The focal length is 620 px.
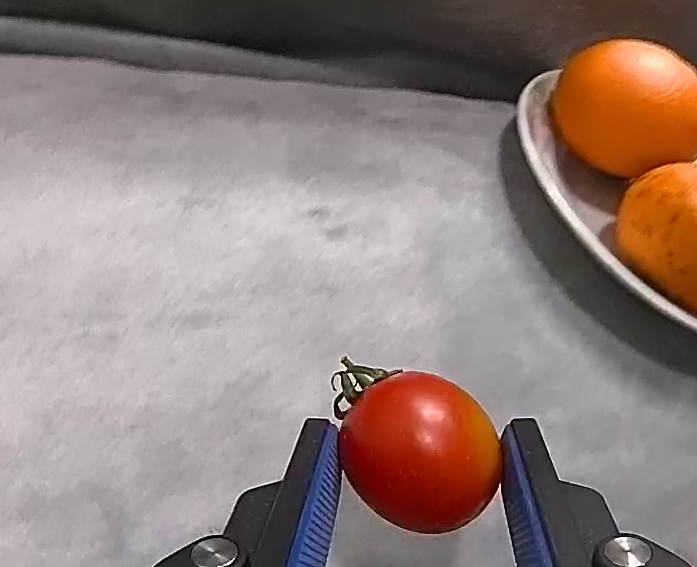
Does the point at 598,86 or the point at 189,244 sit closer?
the point at 189,244

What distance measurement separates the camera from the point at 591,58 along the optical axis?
0.243 meters

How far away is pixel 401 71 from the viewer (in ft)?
0.970

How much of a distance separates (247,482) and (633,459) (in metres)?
0.132

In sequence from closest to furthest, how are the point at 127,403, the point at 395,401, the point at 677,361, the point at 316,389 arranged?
the point at 395,401 → the point at 127,403 → the point at 316,389 → the point at 677,361

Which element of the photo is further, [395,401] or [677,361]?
[677,361]

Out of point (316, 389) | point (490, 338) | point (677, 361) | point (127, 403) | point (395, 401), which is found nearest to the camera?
point (395, 401)

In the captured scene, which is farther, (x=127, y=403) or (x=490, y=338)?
(x=490, y=338)

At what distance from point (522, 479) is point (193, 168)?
0.165m

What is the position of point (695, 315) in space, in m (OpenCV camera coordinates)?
(0.141, 0.013, 0.223)

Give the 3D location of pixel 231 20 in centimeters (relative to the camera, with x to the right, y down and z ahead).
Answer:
(-5.4, -11.6, 25.3)

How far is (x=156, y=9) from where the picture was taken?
239 mm

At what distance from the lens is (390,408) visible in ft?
0.374

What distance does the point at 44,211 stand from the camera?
7.31 inches

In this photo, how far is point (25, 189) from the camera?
18.8cm

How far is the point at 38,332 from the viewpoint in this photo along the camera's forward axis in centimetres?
16.1

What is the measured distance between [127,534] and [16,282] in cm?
8.3

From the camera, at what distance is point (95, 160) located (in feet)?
0.672

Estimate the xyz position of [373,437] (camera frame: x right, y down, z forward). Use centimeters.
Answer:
(0.4, 2.9, 11.3)

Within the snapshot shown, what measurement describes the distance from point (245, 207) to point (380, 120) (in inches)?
3.41

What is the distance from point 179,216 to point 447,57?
0.540 ft

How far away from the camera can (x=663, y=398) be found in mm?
215

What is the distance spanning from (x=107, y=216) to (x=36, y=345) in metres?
0.053
